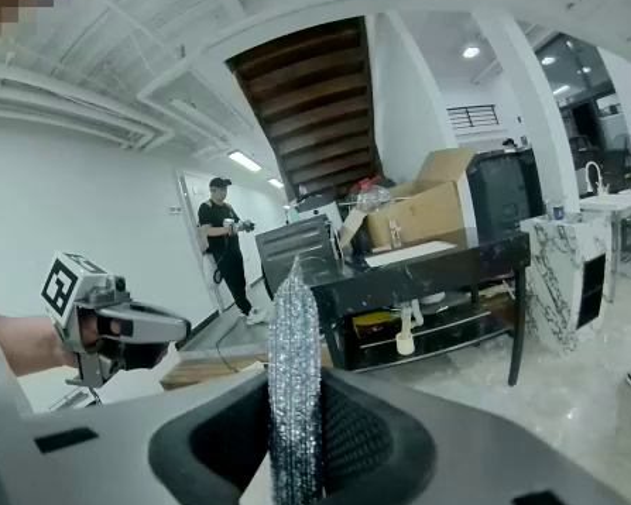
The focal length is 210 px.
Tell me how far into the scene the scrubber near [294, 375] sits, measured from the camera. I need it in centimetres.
Around 8.1 cm.

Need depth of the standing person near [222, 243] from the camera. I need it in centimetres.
Around 204.4 cm.

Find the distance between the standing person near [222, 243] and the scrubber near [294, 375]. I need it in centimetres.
Around 218.1 cm.

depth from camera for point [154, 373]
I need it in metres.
Around 1.499 m.

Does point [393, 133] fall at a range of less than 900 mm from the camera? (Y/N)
N.

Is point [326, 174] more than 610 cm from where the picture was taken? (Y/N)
N.

